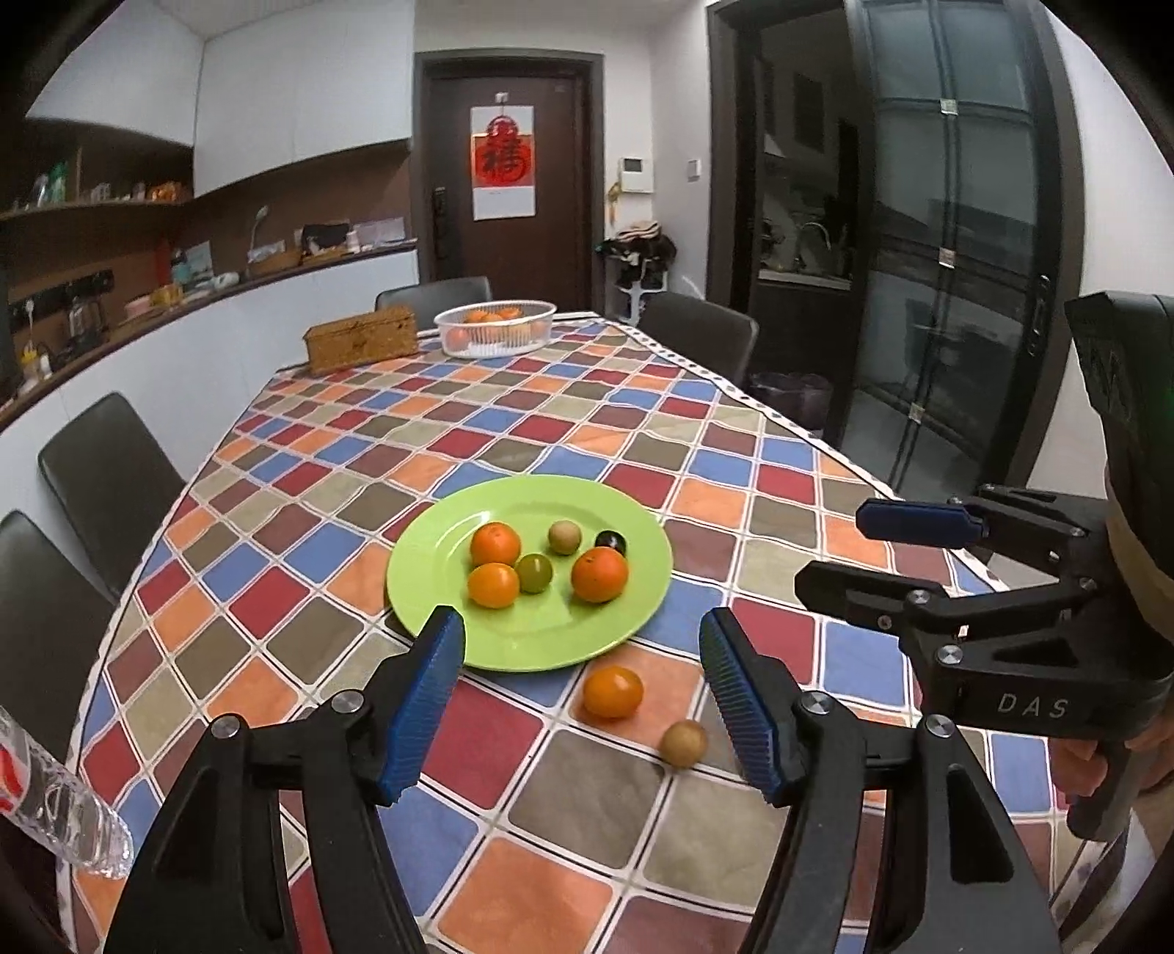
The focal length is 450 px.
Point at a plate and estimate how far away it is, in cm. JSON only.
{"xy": [548, 630], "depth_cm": 29.6}
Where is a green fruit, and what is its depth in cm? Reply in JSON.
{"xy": [536, 571], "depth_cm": 32.1}
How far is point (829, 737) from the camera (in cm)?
6.5
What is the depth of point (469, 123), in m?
1.69
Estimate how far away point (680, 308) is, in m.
0.87
